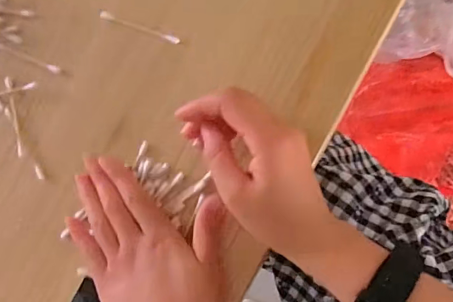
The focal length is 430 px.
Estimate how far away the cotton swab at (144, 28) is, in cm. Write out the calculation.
Edges: (99, 14), (182, 42)
Actual size ~ 7.2 cm
Apparent size = sqrt((182 - 99)**2 + (42 - 14)**2) = 88 px
Distance from the camera = focal length * actual size / apparent size = 430 * 7.2 / 88 = 35.2 cm
